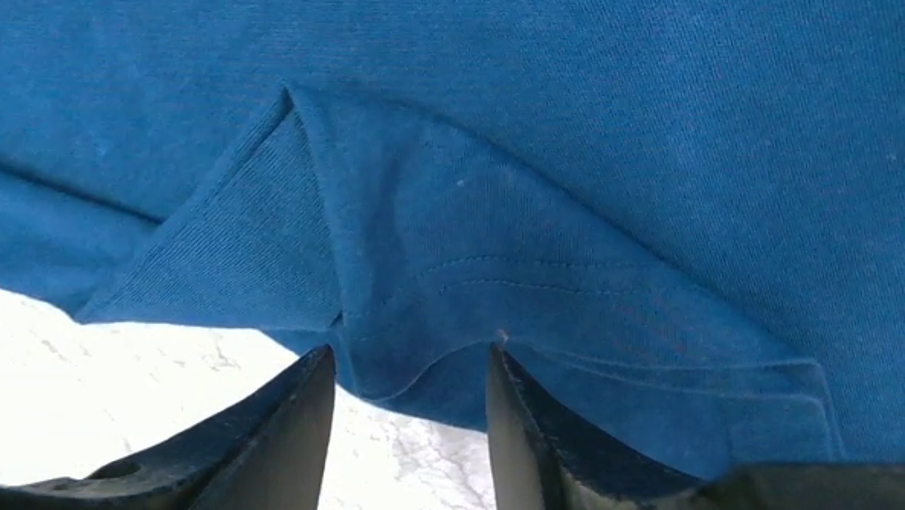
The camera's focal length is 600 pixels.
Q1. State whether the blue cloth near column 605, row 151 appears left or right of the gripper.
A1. right

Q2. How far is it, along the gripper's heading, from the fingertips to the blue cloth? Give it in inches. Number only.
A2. 1.2

